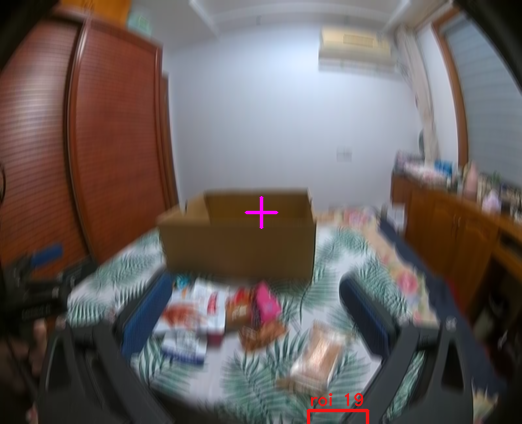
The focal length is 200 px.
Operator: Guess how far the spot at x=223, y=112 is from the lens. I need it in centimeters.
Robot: The depth of the spot at x=223, y=112 is 199.8 centimeters.
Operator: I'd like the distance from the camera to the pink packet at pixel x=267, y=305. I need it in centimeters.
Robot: In this image, the depth of the pink packet at pixel x=267, y=305 is roughly 26.4 centimeters.
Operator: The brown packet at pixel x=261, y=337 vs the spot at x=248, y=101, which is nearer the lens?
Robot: Measured from the camera, the closer of the brown packet at pixel x=261, y=337 and the spot at x=248, y=101 is the brown packet at pixel x=261, y=337.
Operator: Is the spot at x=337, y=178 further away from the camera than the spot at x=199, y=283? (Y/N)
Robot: Y
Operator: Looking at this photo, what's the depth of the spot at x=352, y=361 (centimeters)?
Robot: Measured from the camera, the spot at x=352, y=361 is 18.1 centimeters away.
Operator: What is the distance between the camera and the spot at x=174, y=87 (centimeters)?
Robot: The camera sees the spot at x=174, y=87 at a depth of 196.6 centimeters.
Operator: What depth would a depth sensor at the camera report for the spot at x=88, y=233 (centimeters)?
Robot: The camera is separated from the spot at x=88, y=233 by 67.1 centimeters.
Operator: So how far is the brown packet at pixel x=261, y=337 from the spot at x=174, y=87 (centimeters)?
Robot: As the crow flies, the brown packet at pixel x=261, y=337 to the spot at x=174, y=87 is 266.4 centimeters.
